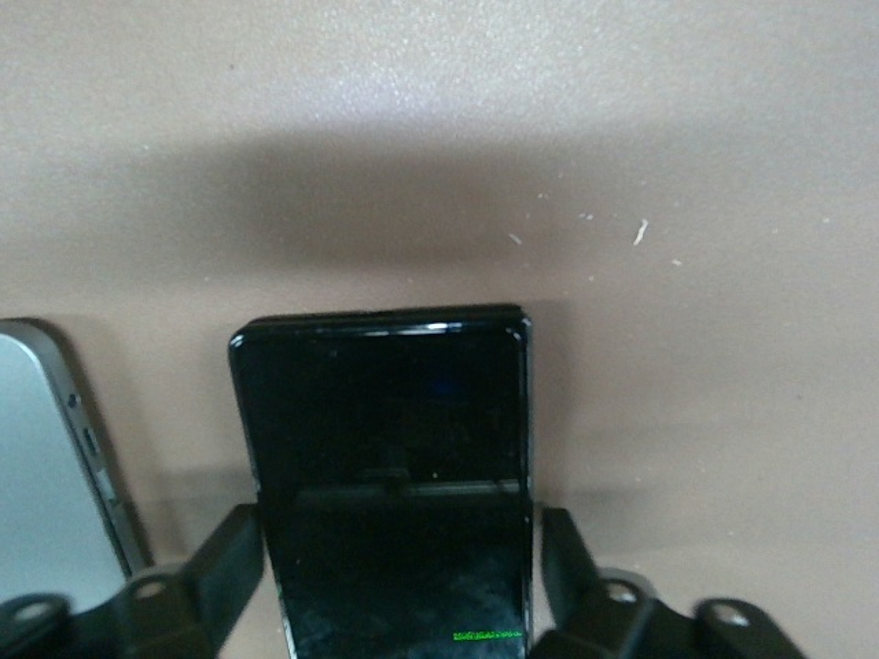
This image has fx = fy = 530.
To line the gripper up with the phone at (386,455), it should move 0cm to the left and 3cm up.
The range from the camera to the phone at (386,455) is 13cm.
